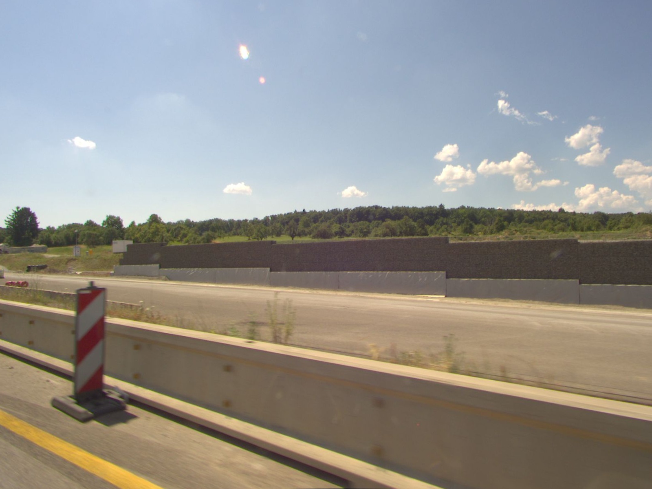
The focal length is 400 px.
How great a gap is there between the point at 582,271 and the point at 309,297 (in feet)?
67.6

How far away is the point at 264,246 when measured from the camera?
152ft

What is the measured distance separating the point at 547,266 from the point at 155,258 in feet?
162

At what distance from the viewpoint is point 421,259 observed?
3616 centimetres

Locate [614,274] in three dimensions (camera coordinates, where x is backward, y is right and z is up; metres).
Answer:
(-28.24, 20.81, -2.11)

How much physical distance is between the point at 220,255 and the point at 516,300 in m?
34.3

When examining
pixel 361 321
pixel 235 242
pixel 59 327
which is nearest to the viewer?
pixel 59 327

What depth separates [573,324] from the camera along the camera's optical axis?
1929 cm

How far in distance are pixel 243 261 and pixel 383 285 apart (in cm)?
1851

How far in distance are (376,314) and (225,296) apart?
13.4 meters

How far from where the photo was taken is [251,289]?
39.1m

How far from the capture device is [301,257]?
43.4 metres

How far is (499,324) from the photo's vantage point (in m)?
18.8

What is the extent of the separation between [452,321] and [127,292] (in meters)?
25.5

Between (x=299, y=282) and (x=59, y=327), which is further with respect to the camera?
(x=299, y=282)

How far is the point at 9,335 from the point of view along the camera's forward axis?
22.7 feet

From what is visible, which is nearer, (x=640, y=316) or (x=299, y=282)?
(x=640, y=316)

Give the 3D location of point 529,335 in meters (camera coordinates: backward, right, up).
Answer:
(-15.90, 8.21, -3.54)

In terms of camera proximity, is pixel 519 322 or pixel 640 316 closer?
pixel 519 322

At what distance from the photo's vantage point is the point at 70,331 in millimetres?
5525

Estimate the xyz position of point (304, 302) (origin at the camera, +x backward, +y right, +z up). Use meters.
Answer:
(-27.09, -1.46, -3.79)

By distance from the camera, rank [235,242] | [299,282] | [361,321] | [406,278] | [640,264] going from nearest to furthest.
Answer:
[361,321] → [640,264] → [406,278] → [299,282] → [235,242]

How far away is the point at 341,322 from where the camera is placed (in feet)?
60.7
